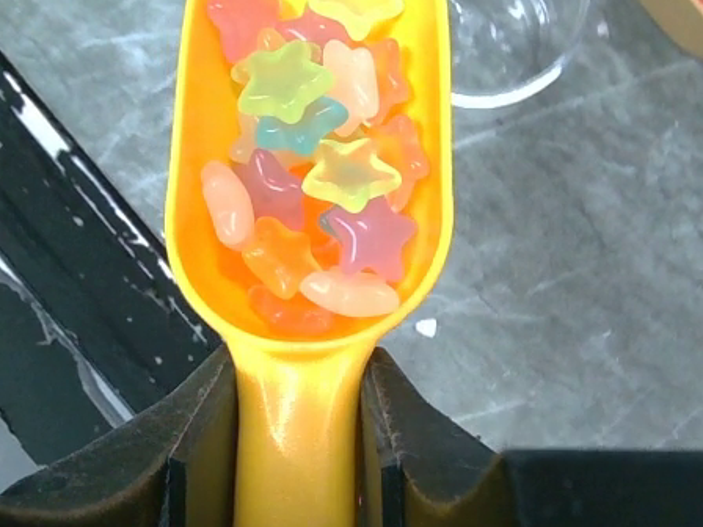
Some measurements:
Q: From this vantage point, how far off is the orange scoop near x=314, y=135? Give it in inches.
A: 6.0
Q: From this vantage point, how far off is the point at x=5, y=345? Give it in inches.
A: 12.9
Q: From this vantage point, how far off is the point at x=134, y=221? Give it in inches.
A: 12.9
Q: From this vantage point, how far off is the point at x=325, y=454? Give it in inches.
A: 4.7
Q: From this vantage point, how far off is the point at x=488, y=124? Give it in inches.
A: 12.7
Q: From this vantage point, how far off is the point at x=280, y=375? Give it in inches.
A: 4.8
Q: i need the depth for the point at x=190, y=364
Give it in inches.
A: 13.0
